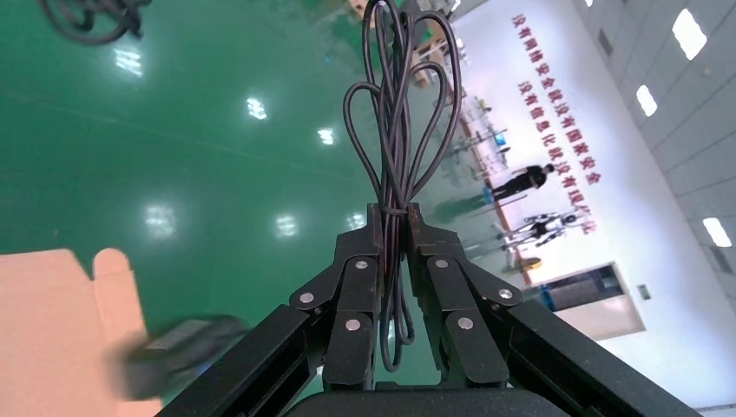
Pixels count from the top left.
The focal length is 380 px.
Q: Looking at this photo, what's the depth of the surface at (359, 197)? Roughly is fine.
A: Maybe 134 centimetres.
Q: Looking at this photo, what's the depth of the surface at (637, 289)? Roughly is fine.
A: Maybe 718 centimetres.
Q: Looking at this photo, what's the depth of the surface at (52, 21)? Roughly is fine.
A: Maybe 59 centimetres.
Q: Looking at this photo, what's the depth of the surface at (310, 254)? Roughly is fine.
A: Maybe 95 centimetres.
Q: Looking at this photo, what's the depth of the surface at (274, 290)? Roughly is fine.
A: Maybe 80 centimetres.
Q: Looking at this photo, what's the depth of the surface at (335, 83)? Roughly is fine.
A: Maybe 155 centimetres.
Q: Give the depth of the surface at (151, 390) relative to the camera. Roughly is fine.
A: Estimated at 51 centimetres.
